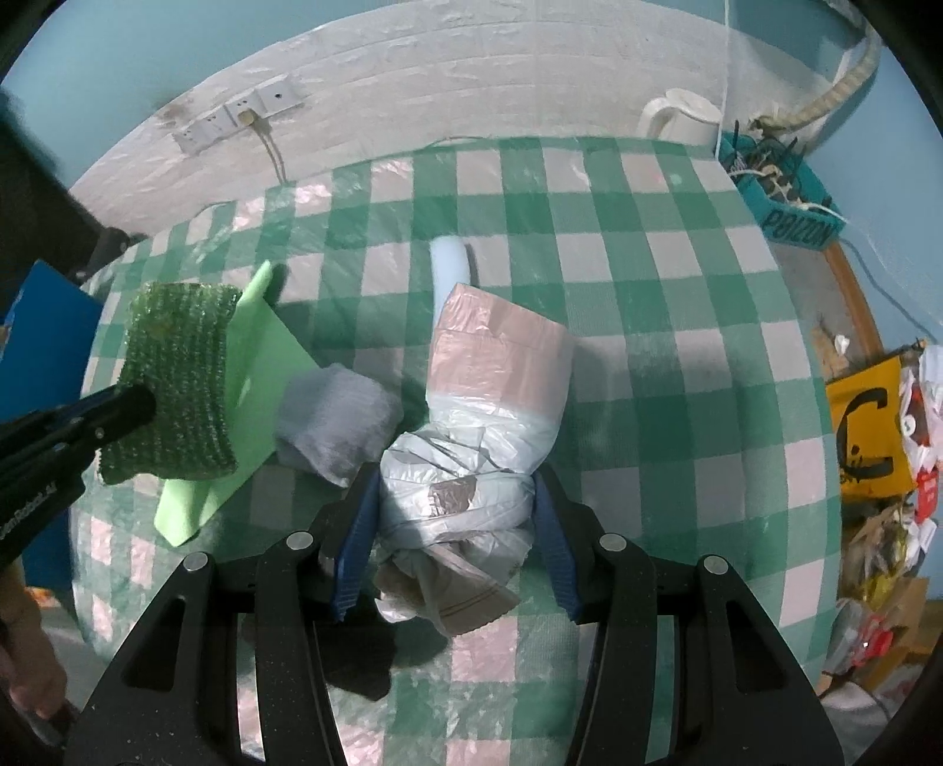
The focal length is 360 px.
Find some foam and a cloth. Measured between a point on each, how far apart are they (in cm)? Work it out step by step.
Foam: at (448, 266), depth: about 19.4 cm
Cloth: at (335, 418), depth: about 15.1 cm
Offset across the image: about 9.3 cm
Depth offset = 19.4 - 15.1 = 4.3 cm
Distance = sqrt(offset across the image^2 + depth offset^2) = sqrt(9.3^2 + 4.3^2) = 10.2 cm
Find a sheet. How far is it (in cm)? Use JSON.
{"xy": [260, 377], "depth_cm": 20.2}
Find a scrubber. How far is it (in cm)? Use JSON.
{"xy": [176, 377], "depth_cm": 14.0}
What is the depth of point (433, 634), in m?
0.141
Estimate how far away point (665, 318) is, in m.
0.175
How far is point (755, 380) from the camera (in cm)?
14.8
